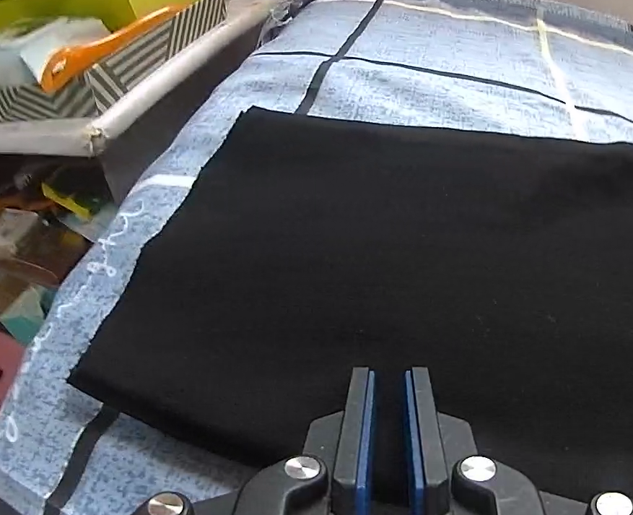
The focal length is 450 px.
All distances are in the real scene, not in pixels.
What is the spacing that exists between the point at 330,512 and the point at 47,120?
34.8cm

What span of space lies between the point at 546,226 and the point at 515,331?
0.058m

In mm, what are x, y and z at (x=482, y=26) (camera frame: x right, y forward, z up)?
(143, 344, 212)

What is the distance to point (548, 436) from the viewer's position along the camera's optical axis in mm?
107

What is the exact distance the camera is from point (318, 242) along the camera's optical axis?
0.540 feet

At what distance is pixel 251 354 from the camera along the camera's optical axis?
13.3cm

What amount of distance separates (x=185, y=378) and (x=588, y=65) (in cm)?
37.7

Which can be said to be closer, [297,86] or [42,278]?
[297,86]

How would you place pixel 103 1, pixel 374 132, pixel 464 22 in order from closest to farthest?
1. pixel 374 132
2. pixel 103 1
3. pixel 464 22

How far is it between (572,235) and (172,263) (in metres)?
0.159

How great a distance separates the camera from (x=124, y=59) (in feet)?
0.968

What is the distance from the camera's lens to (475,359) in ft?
0.419

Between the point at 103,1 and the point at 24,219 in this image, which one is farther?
the point at 24,219

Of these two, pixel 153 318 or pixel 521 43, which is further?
pixel 521 43

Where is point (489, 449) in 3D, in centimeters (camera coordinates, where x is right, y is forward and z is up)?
(4.6, 10.8, -5.3)

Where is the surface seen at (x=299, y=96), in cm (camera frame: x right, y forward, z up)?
(-1.2, 24.4, 9.2)

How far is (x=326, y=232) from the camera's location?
0.168 m

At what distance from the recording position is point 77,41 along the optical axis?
29.3cm

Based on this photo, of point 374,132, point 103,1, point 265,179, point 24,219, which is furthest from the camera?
point 24,219

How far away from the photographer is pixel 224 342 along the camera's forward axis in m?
0.136

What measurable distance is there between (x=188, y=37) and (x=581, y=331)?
39.6cm

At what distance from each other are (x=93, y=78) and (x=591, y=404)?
336 millimetres

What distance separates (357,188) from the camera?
184 mm
